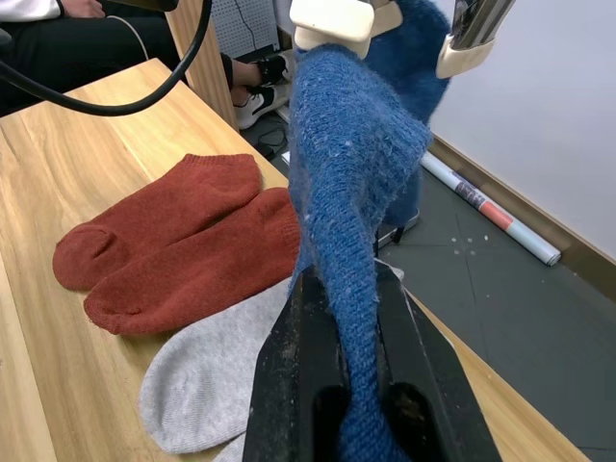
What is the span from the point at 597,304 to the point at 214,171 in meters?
0.994

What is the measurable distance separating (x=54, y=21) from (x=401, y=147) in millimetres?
1130

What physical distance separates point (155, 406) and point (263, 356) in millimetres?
187

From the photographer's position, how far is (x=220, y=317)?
25.7 centimetres

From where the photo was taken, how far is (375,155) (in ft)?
0.290

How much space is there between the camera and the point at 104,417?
23.5cm

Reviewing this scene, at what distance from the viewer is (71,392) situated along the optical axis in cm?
24.5

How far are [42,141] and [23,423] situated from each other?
1.002 ft

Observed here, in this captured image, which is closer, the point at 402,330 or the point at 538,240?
the point at 402,330

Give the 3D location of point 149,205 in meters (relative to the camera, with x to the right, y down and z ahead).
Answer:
(-0.141, -0.020, 0.332)

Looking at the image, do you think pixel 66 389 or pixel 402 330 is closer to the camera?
pixel 402 330

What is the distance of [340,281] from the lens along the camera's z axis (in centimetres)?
6.9

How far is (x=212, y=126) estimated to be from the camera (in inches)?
16.01

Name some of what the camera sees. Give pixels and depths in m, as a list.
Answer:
- blue sock (352,172): 0.081 m

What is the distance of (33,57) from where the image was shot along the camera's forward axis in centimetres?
86.5

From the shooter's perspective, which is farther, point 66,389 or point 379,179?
point 66,389

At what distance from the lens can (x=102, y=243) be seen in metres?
0.290

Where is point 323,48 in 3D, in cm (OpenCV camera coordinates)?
(0.5, -5.5, 11.4)
